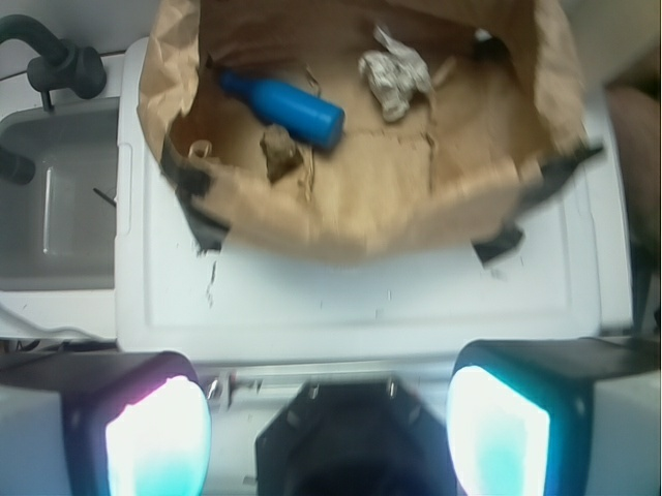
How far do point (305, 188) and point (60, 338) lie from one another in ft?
1.005

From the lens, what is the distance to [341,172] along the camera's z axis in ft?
0.932

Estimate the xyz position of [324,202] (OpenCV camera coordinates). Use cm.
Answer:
(0.8, -4.2, 28.1)

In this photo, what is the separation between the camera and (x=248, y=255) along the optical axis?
32.1 cm

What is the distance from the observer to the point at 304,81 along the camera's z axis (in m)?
0.293

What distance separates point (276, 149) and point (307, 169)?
32 millimetres

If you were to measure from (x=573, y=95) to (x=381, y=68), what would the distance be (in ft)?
0.443

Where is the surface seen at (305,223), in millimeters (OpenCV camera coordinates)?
(-5, -17, 197)

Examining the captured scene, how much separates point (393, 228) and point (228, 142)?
169 millimetres

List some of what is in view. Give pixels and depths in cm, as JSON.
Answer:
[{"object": "brown paper bag", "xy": [362, 207], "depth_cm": 28.0}]

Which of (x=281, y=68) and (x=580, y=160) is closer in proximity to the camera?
(x=580, y=160)

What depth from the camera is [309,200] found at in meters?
0.279

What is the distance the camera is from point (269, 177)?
0.905ft

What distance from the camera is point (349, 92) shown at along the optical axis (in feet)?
0.958

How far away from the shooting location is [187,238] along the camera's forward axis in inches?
12.79

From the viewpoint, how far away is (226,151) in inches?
11.28
